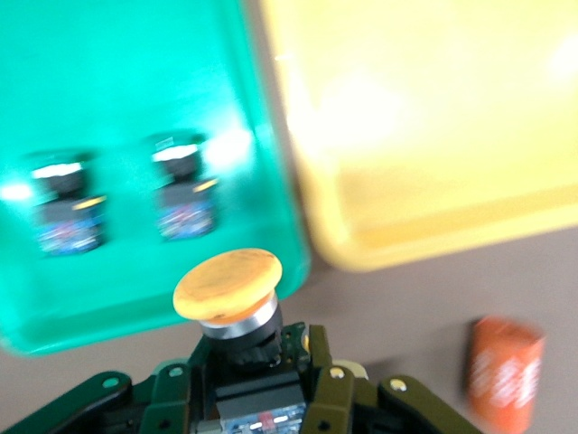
Which side of the yellow-capped button at <229, 285>, left or right from the camera's view, is farther from the orange cylinder at <507, 347> for a hand to reach in?
1: right
2: left
2
From the camera's view, can you rule out the yellow-capped button at <229, 285> being to the right of the orange cylinder at <507, 347>?
1: no
2: yes
2
